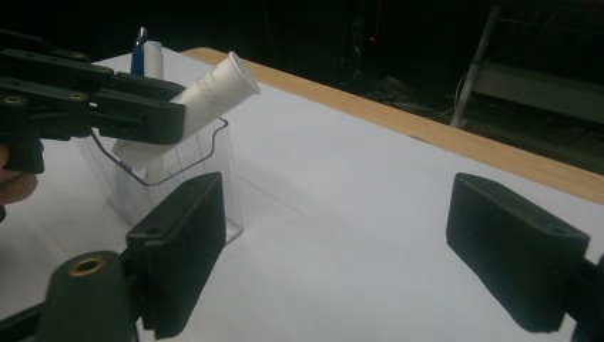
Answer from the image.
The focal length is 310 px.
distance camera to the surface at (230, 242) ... 24.6cm
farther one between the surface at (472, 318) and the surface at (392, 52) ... The surface at (392, 52)
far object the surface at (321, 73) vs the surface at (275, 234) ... The surface at (321, 73)
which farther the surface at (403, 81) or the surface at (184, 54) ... The surface at (403, 81)
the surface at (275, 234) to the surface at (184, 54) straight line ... 55.7cm
